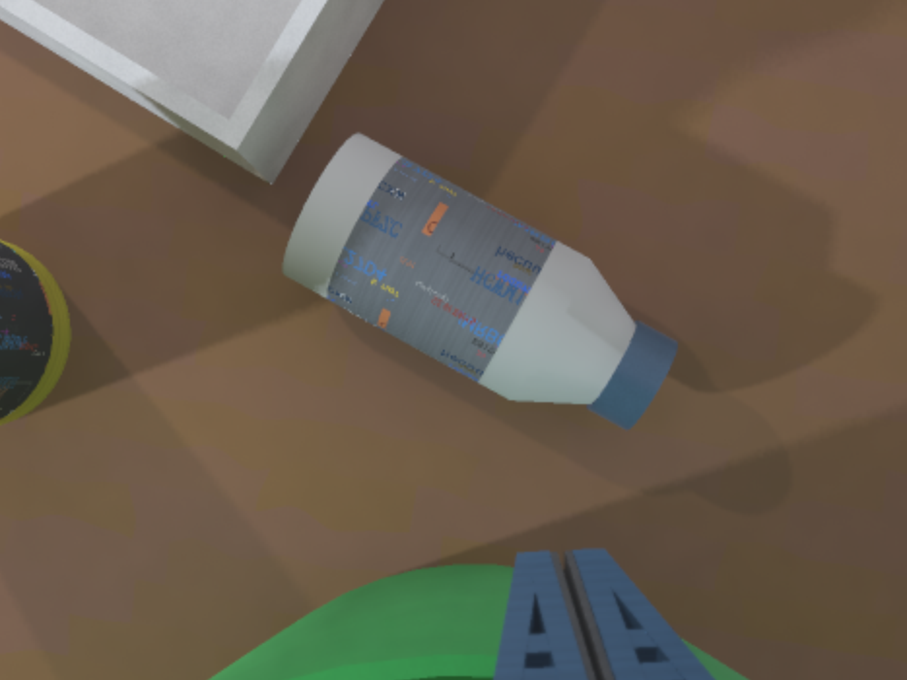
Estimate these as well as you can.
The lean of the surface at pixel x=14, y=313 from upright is 0 degrees.
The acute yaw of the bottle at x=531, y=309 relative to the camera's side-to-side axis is 29 degrees.
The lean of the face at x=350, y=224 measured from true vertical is 83 degrees.
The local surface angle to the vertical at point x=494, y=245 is 61 degrees.
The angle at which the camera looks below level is 88 degrees.
